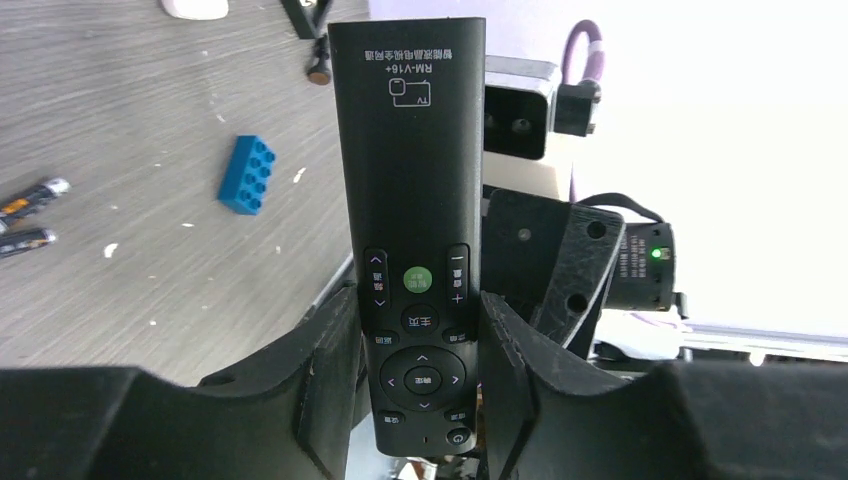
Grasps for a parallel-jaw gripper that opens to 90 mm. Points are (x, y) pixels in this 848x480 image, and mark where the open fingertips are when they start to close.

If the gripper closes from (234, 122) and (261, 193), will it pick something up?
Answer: Yes

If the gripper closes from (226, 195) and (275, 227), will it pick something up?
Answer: No

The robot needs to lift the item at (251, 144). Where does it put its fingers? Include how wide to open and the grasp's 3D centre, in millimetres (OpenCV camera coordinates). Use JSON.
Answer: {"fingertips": [[211, 162], [264, 203]], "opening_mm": 77, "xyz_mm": [-163, -50, 382]}

